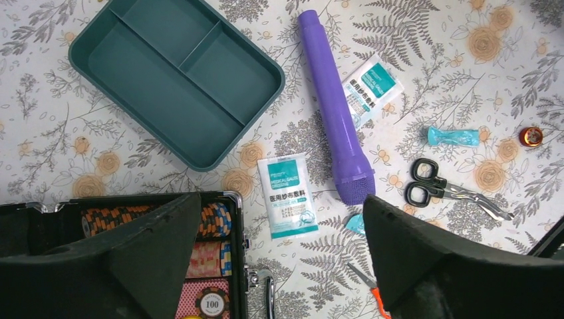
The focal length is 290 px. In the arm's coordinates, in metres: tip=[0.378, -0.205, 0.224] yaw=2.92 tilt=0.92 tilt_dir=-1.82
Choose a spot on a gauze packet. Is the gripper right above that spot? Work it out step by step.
Gauze packet: pixel (287, 197)
Spot straight below the gripper: (275, 184)
Error right in the image ≈ 0.016 m
Error up in the image ≈ -0.015 m
Image right, in the arm's axes = (cos(yaw), sin(yaw)) = (cos(2.92), sin(2.92)) = (-0.976, 0.220)
Image up, in the arm's axes = (-sin(yaw), cos(yaw)) = (-0.220, -0.976)
Move = error right × image right + error up × image up = 0.016 × (-0.976, 0.220) + (-0.015) × (-0.220, -0.976) = (-0.012, 0.018) m
Target = tip + move = (0.378, -0.205) + (-0.012, 0.018) = (0.366, -0.187) m
Length of the move = √((-0.012)² + 0.018²) = 0.022 m
Lined up (within 0.02 m)? 0.022 ≥ 0.02, so no
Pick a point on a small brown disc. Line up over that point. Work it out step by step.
Small brown disc: pixel (531, 136)
Spot straight below the gripper: (275, 184)
Error right in the image ≈ 0.328 m
Error up in the image ≈ 0.063 m
Image right, in the arm's axes = (cos(yaw), sin(yaw)) = (cos(2.92), sin(2.92)) = (-0.976, 0.220)
Image up, in the arm's axes = (-sin(yaw), cos(yaw)) = (-0.220, -0.976)
Move = error right × image right + error up × image up = 0.328 × (-0.976, 0.220) + 0.063 × (-0.220, -0.976) = (-0.334, 0.011) m
Target = tip + move = (0.378, -0.205) + (-0.334, 0.011) = (0.044, -0.194) m
Length of the move = √((-0.334)² + 0.011²) = 0.334 m
Lined up before the move (within 0.02 m)? 0.334 ≥ 0.02, so no
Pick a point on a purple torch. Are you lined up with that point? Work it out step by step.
Purple torch: pixel (334, 106)
Spot straight below the gripper: (275, 184)
Error right in the image ≈ 0.068 m
Error up in the image ≈ 0.090 m
Image right, in the arm's axes = (cos(yaw), sin(yaw)) = (cos(2.92), sin(2.92)) = (-0.976, 0.220)
Image up, in the arm's axes = (-sin(yaw), cos(yaw)) = (-0.220, -0.976)
Move = error right × image right + error up × image up = 0.068 × (-0.976, 0.220) + 0.090 × (-0.220, -0.976) = (-0.086, -0.073) m
Target = tip + move = (0.378, -0.205) + (-0.086, -0.073) = (0.292, -0.278) m
Length of the move = √((-0.086)² + (-0.073)²) = 0.113 m
Lined up (within 0.02 m)? 0.113 ≥ 0.02, so no
